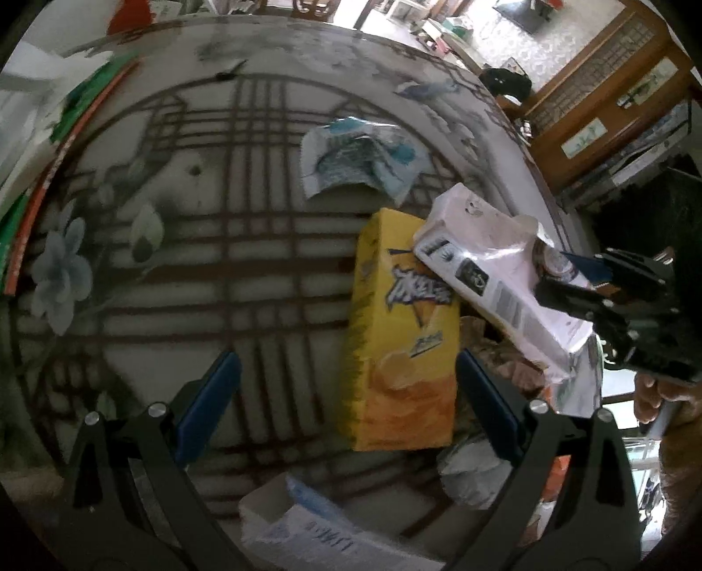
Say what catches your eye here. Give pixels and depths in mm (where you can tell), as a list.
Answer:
- white printed box [316,527]
- patterned table [176,264]: 136 mm
- yellow snack box [404,334]: 130 mm

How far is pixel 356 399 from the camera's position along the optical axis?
117 millimetres

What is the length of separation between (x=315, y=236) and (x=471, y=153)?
0.24 m

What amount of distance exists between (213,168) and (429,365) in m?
0.19

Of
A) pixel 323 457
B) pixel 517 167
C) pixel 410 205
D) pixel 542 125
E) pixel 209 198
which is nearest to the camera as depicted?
pixel 323 457

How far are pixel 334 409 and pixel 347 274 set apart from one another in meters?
0.08

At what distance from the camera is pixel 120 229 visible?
0.13m

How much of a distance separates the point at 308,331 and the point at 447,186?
18.8cm

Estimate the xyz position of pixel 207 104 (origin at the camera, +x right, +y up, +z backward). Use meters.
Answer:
(-0.124, 0.150, -0.178)

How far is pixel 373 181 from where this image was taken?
0.588 ft

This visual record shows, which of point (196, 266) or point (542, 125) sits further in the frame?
point (542, 125)

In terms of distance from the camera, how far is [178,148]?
0.515 feet

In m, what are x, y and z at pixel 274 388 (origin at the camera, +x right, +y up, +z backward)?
(-0.041, -0.061, -0.134)

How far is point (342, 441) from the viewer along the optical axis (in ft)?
0.45

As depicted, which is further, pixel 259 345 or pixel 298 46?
pixel 298 46

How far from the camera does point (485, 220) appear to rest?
14.3 cm

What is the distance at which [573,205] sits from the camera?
1.96 metres

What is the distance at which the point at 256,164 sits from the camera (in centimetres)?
17.5
